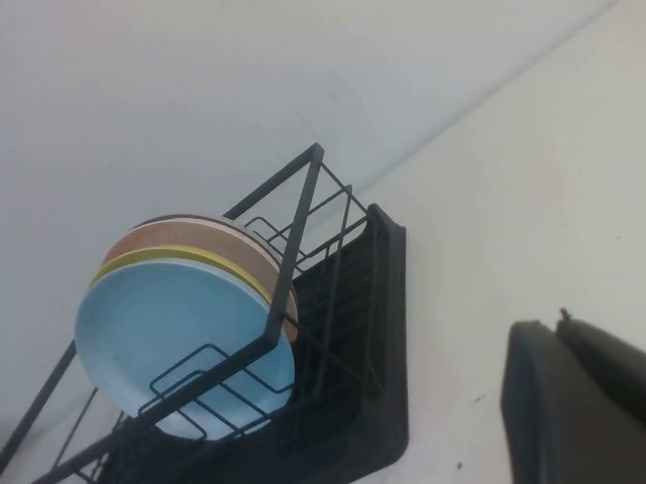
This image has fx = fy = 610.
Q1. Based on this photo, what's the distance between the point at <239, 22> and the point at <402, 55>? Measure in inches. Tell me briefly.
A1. It's about 7 inches.

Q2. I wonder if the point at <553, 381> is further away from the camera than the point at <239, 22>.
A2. no

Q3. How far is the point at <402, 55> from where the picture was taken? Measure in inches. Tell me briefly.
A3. It's about 28 inches away.

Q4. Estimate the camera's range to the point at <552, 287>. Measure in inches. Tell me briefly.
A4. 17 inches.

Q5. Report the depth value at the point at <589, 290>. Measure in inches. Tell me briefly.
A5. Its depth is about 16 inches.

